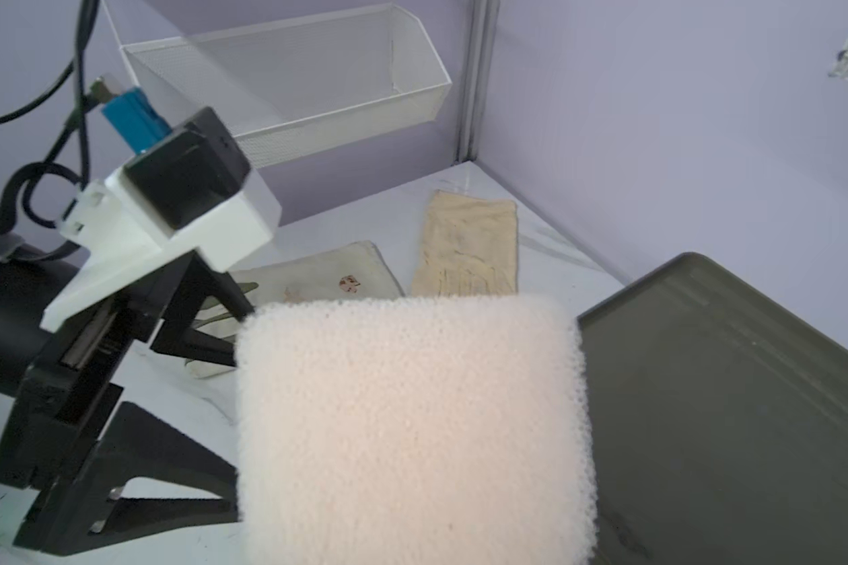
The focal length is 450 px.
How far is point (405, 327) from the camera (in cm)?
8.9
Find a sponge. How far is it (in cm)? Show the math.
Position in the image: (420, 501)
Endpoints: (242, 528), (593, 521)
Apparent span = √((593 − 242)² + (528 − 521)²) = 351 px
Actual span ≈ 6.8 cm
Depth = focal length × actual span / apparent span = 450 × 6.8 / 351 = 8.7 cm
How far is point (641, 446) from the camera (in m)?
0.223
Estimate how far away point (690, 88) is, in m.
0.478
